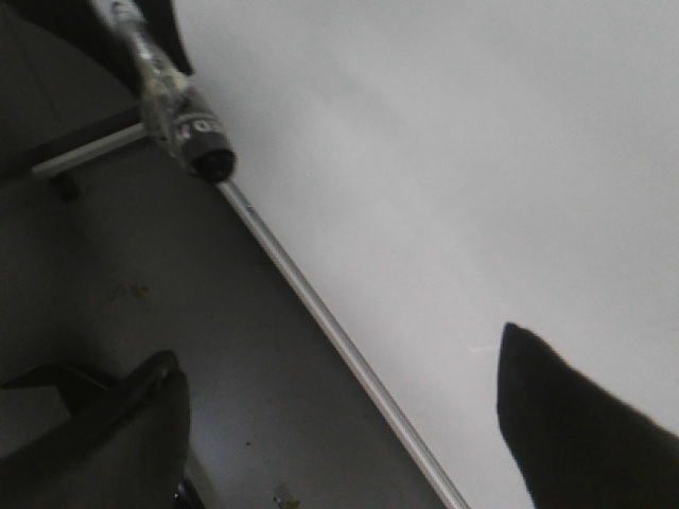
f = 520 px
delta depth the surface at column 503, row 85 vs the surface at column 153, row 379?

21.9cm

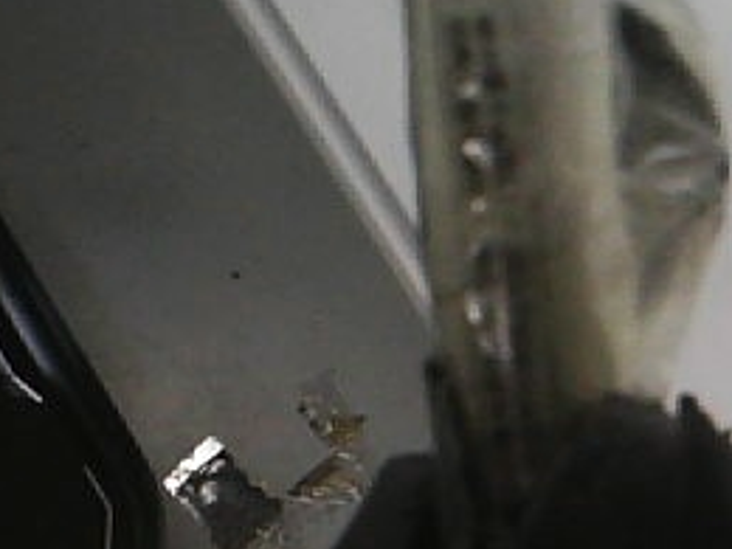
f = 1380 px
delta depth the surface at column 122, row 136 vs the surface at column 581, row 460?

93.0cm

